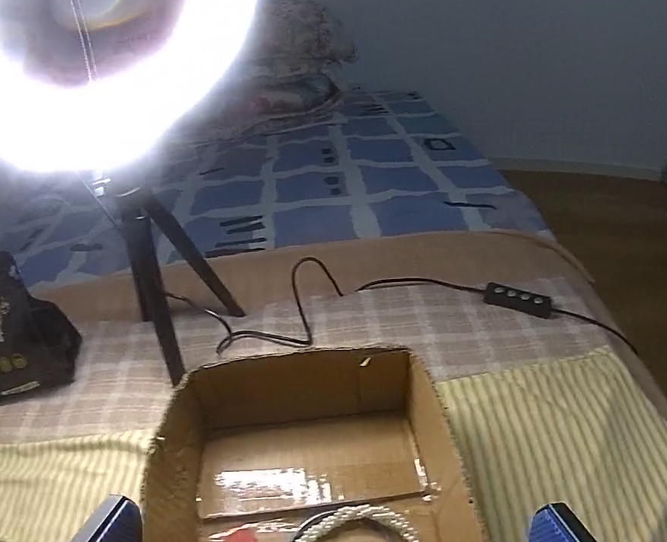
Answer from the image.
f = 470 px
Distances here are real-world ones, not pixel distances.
Straight-line distance, pixel <655, 521> to pixel <327, 29>: 1046 mm.
Straight-line distance, pixel <460, 56> to pixel <605, 253>: 811 mm.
Straight-line distance, pixel <558, 96> to pixel <415, 207>: 1254 mm.
